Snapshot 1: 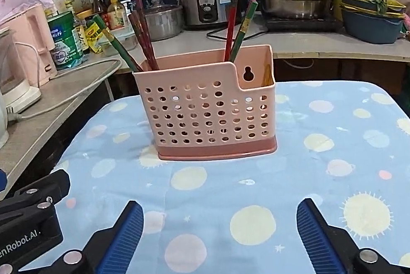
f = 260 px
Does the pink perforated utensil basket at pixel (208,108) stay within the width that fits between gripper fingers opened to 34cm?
Yes.
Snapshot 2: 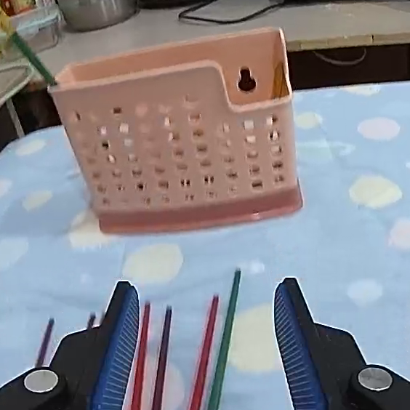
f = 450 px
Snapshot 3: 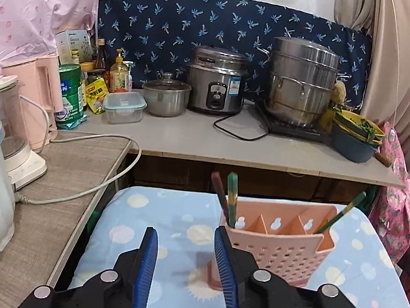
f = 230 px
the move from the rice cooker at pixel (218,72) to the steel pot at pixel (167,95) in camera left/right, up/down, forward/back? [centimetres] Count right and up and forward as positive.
[-19.0, -9.0, 0.3]
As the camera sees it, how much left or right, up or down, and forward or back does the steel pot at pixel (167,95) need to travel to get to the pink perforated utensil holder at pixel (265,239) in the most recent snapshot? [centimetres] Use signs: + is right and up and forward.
[16.5, -36.0, -53.1]
